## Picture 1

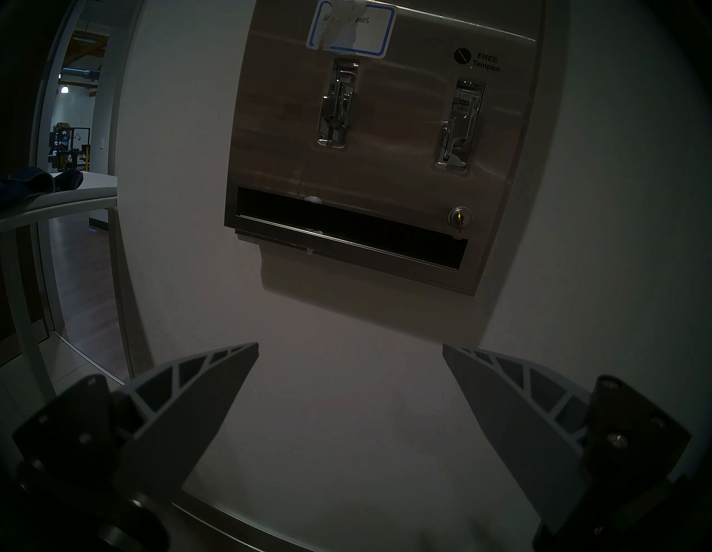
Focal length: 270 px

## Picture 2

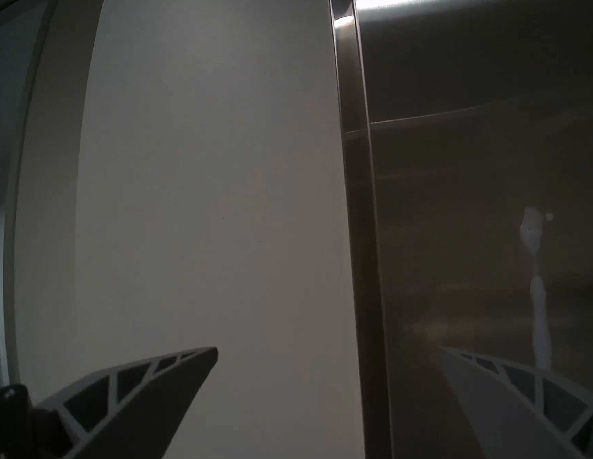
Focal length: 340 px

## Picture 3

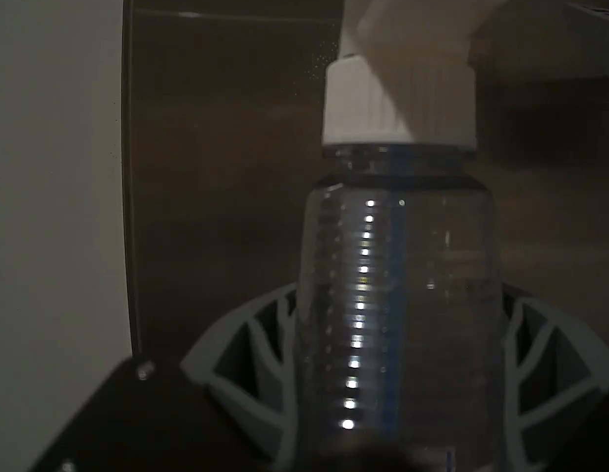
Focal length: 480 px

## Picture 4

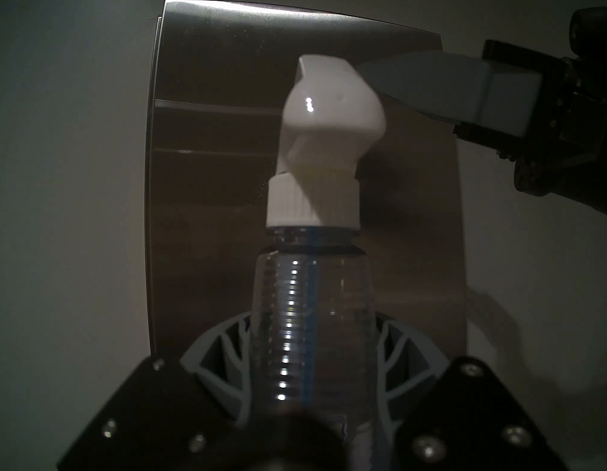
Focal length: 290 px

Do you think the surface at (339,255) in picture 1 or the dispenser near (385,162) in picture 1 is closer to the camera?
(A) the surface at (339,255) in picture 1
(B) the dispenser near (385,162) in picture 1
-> B
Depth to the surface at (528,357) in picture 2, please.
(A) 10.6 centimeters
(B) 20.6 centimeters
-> B
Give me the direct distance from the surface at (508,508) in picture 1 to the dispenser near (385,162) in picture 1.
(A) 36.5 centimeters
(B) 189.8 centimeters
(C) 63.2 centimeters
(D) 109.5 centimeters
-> C
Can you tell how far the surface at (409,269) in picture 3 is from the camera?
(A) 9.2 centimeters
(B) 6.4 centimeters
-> A
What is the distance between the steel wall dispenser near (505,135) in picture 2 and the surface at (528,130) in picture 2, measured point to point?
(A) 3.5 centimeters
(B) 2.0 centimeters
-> B
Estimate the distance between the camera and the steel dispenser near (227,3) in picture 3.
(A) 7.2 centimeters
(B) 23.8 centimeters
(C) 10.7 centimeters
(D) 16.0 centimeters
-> B
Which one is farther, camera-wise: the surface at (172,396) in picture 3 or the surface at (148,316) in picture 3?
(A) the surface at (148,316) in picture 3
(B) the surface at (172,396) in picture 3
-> A
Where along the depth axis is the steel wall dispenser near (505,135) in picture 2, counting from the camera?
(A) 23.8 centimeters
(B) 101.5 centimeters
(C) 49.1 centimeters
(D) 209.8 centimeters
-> A
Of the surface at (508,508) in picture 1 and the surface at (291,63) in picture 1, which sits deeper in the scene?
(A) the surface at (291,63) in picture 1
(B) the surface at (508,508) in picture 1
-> B
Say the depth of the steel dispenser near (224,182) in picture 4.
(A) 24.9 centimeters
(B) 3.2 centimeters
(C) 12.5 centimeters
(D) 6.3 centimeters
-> A
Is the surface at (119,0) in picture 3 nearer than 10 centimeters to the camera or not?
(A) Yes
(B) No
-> B
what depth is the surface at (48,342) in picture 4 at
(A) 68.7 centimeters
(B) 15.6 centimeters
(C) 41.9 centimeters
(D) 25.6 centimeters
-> D
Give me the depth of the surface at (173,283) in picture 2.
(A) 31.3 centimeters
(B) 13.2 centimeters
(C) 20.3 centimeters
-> A
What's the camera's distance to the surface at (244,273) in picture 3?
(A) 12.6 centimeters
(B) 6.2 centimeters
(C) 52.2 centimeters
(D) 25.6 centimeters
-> D
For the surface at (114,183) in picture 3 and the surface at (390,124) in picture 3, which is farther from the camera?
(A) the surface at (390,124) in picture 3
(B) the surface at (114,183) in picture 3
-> B
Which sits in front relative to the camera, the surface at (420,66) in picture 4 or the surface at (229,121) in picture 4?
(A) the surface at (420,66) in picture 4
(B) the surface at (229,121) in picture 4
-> A
